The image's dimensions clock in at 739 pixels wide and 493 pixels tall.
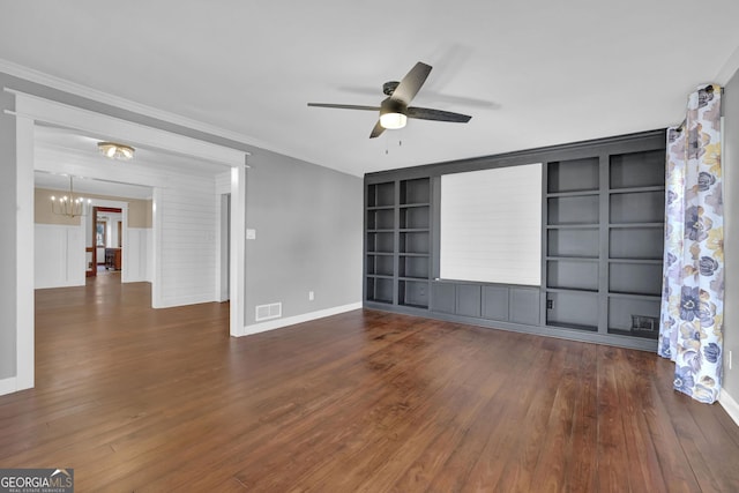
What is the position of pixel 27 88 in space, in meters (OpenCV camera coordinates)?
(-2.73, -1.26, 2.55)

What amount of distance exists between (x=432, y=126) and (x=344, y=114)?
1.02 m

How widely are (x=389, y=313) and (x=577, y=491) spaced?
417 cm

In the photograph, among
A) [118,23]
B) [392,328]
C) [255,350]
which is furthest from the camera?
[392,328]

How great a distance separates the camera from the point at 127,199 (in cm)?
895

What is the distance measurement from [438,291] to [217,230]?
470 cm

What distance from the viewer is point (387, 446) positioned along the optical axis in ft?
6.24

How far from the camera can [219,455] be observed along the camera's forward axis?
1.79 m

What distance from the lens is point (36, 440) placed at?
1896 mm

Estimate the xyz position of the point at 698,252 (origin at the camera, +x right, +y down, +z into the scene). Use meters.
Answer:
(2.63, 0.05, 2.56)

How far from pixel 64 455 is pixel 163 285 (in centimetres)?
455

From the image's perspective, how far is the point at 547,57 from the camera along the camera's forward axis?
2.27 metres

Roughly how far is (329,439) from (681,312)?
3.07 m

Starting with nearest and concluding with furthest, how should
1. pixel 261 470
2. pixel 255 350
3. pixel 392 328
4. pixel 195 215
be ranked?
pixel 261 470
pixel 255 350
pixel 392 328
pixel 195 215

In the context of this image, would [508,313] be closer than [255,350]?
No

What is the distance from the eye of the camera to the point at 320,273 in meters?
5.29

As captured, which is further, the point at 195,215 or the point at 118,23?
the point at 195,215

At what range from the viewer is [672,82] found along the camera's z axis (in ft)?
8.54

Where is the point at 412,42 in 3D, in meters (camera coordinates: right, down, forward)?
(0.29, -1.35, 2.11)

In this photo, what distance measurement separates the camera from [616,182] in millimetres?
4133

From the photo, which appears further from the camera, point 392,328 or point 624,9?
point 392,328

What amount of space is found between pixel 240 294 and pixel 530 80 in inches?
153

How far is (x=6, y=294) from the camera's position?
8.09 feet
